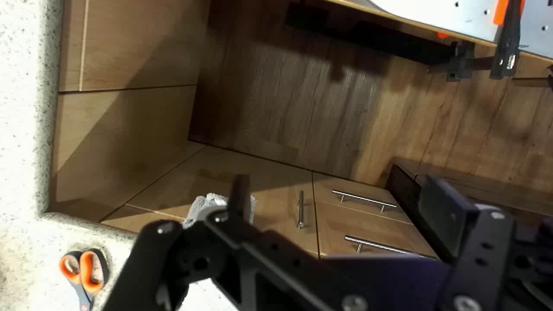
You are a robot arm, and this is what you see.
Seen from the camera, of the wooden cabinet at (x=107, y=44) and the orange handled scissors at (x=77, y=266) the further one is the wooden cabinet.
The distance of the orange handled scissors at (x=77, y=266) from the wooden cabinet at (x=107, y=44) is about 39.7 cm.
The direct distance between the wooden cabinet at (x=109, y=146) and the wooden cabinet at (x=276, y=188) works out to 46.9 cm.
